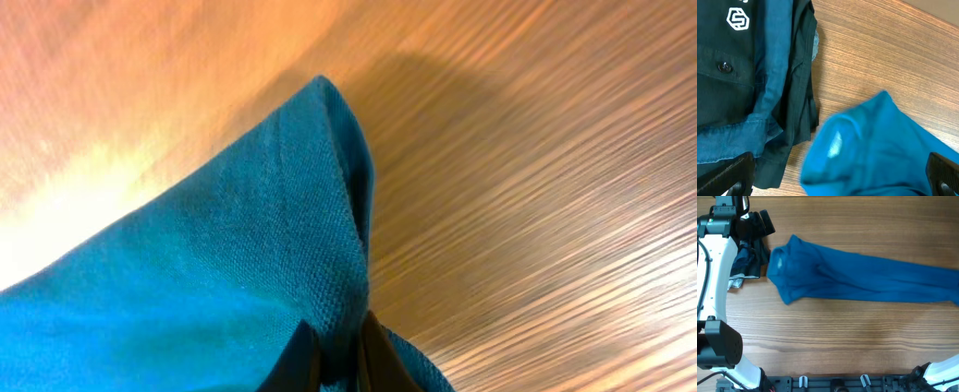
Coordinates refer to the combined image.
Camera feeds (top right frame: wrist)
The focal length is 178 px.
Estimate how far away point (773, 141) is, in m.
0.233
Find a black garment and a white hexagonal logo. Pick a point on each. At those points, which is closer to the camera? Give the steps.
Black garment: pixel (700, 60), depth ≈ 16.4 cm
White hexagonal logo: pixel (738, 19), depth ≈ 18.8 cm
Compare the depths: 16.4 < 18.8
Closer: black garment
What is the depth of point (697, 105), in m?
0.162
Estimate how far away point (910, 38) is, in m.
0.356
